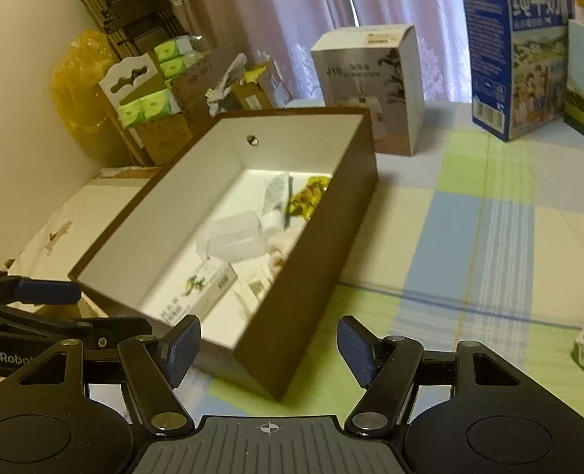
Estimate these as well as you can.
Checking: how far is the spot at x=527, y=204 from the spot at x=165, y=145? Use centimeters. They're about 119.1 cm apart.
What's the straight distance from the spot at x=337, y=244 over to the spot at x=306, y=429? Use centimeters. About 30.6 cm apart.
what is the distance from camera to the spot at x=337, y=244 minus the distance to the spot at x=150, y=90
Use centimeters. My estimate is -89.7 cm.
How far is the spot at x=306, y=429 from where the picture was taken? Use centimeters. It's roughly 5.6 cm from the lens.
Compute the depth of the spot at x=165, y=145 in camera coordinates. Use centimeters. The camera is 121.0 cm from the spot at x=165, y=145.
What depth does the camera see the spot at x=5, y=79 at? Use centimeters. The spot at x=5, y=79 sits about 97.9 cm away.
